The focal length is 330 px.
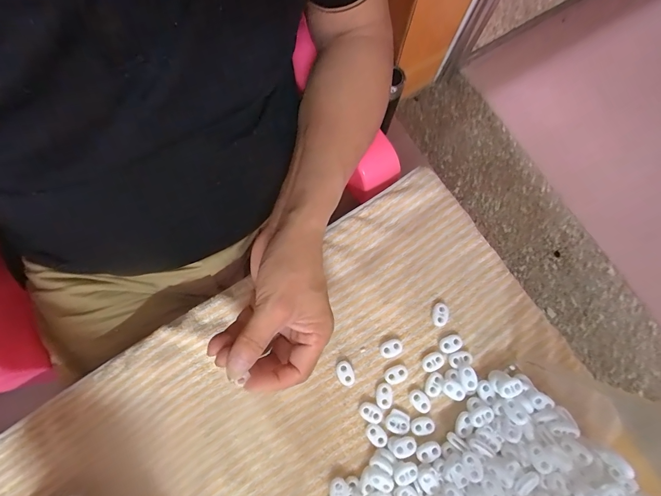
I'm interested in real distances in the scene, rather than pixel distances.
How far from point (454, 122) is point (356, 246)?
753 millimetres

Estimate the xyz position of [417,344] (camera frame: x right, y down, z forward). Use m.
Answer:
(0.085, 0.095, 0.326)

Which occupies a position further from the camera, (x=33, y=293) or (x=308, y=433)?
(x=33, y=293)

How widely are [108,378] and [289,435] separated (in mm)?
176

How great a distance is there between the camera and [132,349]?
0.314 meters

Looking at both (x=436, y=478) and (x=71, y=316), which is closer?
(x=436, y=478)

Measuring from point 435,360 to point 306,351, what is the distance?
135 mm

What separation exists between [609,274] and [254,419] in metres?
1.001

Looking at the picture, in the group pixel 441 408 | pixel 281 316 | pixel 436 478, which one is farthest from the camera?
pixel 441 408

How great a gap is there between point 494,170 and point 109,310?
3.006ft

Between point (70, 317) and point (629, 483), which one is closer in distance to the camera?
point (629, 483)

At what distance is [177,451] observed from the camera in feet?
1.001

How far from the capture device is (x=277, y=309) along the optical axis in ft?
0.804

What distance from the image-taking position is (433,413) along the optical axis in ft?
1.045

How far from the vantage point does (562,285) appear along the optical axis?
849 mm

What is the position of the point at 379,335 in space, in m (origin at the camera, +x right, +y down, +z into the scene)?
(0.048, 0.085, 0.326)

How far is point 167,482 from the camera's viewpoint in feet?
0.981

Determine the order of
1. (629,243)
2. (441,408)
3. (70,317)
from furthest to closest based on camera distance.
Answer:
(629,243) > (70,317) > (441,408)

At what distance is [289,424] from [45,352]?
26.2cm

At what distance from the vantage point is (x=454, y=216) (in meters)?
0.351

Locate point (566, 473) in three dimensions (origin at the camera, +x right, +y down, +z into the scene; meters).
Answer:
(0.192, 0.184, 0.271)

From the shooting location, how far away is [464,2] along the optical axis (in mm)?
682

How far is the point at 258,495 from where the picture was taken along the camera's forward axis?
296 millimetres
